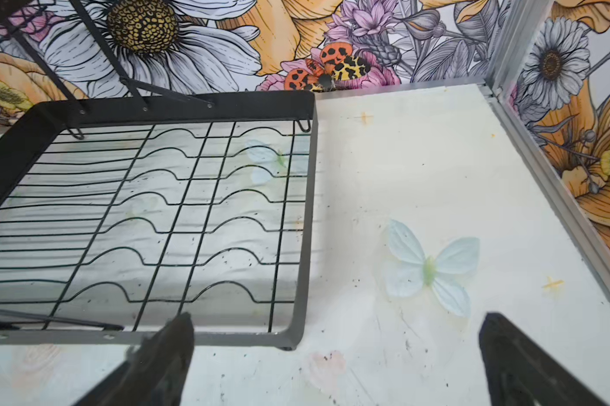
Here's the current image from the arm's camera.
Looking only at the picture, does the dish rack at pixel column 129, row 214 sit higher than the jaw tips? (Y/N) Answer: Y
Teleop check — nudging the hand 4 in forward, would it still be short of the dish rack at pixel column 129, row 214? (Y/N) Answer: Y
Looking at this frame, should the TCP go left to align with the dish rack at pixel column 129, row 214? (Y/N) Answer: Y
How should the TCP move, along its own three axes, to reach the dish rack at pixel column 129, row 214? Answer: left: 9.7 in, down: 4.8 in, forward: 9.1 in
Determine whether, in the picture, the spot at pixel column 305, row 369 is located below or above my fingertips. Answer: below
